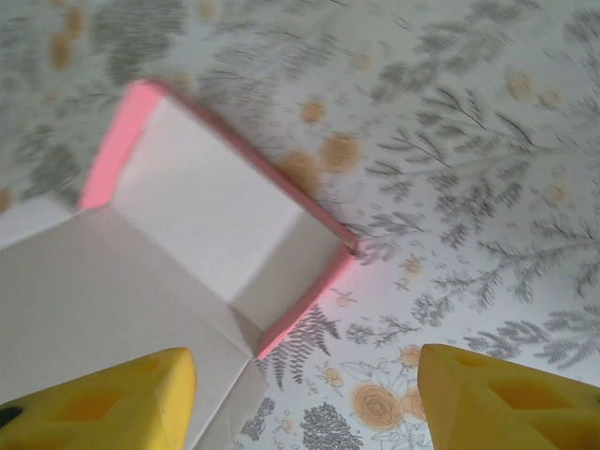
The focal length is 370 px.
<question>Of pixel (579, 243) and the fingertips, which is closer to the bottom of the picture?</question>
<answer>the fingertips</answer>
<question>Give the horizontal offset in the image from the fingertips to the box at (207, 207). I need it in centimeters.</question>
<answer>7.7 cm to the left</answer>
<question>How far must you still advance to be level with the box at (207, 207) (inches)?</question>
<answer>8.2 in</answer>
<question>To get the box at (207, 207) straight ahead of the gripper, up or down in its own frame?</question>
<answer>down</answer>
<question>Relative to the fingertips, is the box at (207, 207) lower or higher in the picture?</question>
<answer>higher</answer>
